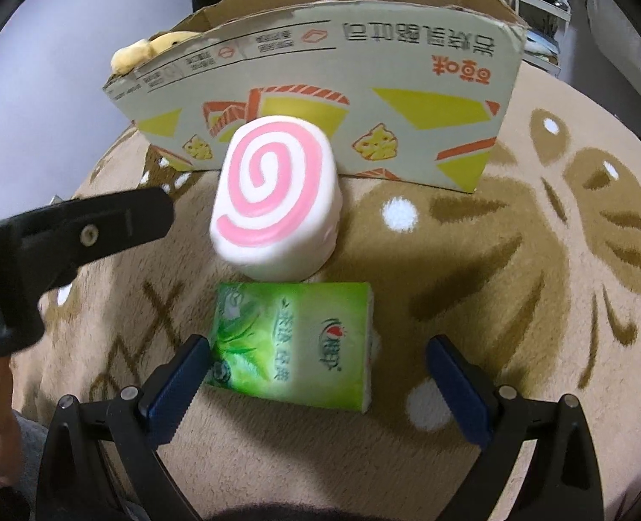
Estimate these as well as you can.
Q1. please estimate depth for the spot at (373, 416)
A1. Approximately 107 mm.

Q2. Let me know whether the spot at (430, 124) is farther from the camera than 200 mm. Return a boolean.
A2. false

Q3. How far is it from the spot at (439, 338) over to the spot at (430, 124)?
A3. Around 96 mm, point to point.

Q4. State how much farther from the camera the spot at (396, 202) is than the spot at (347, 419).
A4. Roughly 39 mm.

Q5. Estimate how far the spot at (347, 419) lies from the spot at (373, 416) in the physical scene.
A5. Just about 13 mm.

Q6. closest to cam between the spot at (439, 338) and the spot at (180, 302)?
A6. The closer one is the spot at (439, 338).

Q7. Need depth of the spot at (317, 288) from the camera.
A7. Approximately 109 mm.

